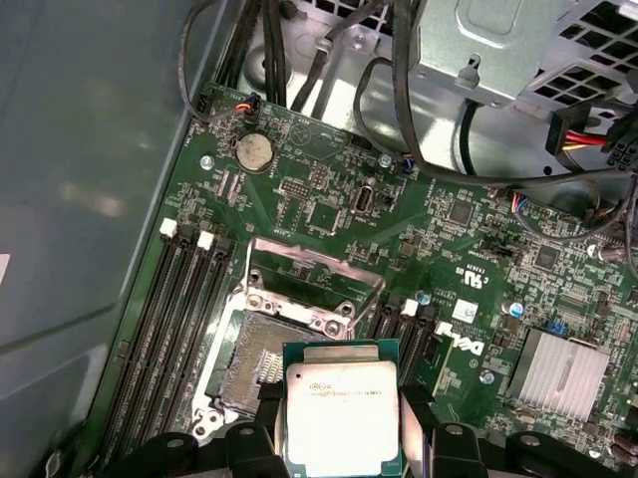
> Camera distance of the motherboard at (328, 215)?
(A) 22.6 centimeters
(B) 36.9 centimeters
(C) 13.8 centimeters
A
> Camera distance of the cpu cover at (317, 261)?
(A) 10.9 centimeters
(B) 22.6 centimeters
B
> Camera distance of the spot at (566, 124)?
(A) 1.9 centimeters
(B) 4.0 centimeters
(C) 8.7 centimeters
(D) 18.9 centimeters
D
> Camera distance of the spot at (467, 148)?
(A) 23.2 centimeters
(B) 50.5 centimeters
A
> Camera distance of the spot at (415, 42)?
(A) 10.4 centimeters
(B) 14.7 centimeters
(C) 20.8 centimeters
B
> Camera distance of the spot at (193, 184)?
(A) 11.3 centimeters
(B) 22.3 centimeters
B
